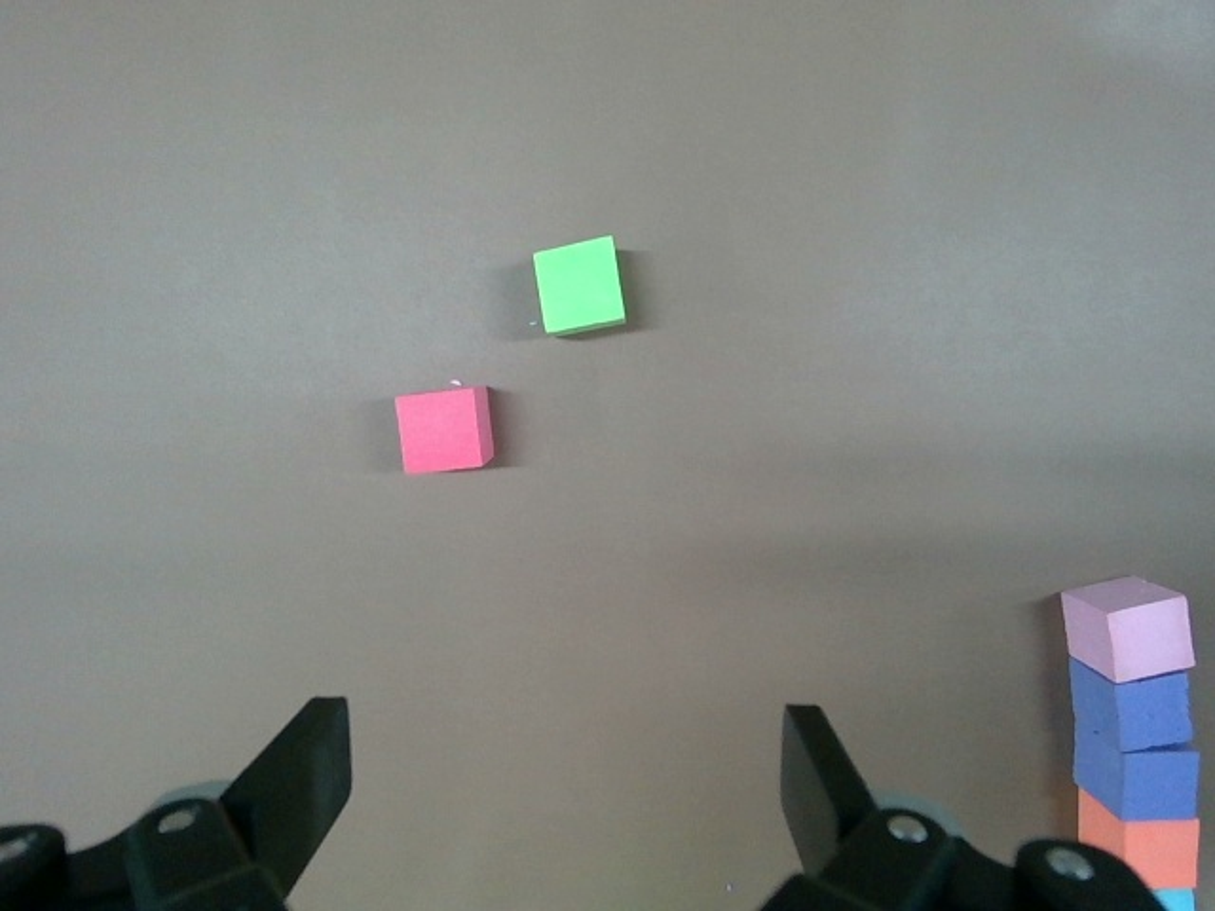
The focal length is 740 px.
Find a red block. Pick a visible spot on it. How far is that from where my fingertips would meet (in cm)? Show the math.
Where the fingertips would meet: pixel (567, 741), depth ≈ 16.4 cm
Red block: pixel (443, 427), depth ≈ 55.4 cm
Ahead = object depth - fingertip depth = 55.4 - 16.4 = 39.0 cm
Right of the fingertips ≈ -11.8 cm
Down from the fingertips ≈ -8.9 cm
Total distance = sqrt(ahead^2 + right^2 + down^2) = sqrt(39.0^2 + (-11.8)^2 + (-8.9)^2) = 41.7 cm
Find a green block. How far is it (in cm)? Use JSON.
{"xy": [576, 283], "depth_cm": 53.8}
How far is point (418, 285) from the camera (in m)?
0.597
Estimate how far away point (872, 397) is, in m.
0.606
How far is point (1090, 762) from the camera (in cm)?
62.3
